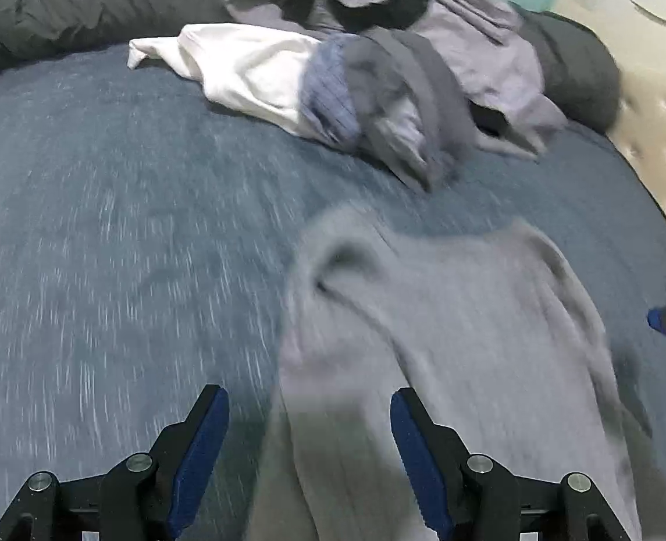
I'd like the distance from the camera to the spot at (431, 254).

30 centimetres

Please tell me the depth of the spot at (204, 455) as seen from the camera.

8 centimetres

Please report the distance between the lens and the spot at (126, 121).

31 centimetres

what is distance of the spot at (114, 299) to the camera

21 centimetres

From the camera, how far is the spot at (549, 88)?

63 centimetres

Camera distance of the spot at (355, 376)?

20 centimetres

